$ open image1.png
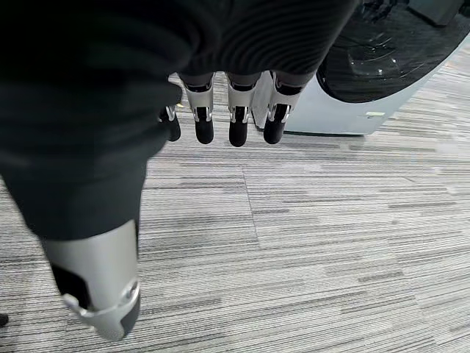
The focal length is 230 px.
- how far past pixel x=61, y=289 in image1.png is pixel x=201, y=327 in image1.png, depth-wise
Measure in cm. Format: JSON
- {"estimate_cm": 46.5}
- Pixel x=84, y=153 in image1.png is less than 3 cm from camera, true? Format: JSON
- {"estimate": false}
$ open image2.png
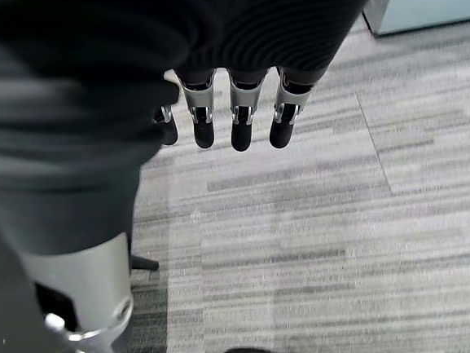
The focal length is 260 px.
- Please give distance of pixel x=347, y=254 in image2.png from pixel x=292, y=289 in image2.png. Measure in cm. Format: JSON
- {"estimate_cm": 14.4}
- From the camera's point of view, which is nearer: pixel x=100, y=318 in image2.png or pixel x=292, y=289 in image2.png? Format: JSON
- {"estimate": "pixel x=100, y=318 in image2.png"}
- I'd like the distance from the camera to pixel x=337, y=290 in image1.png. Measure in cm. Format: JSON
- {"estimate_cm": 64.3}
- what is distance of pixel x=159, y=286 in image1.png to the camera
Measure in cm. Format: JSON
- {"estimate_cm": 54.5}
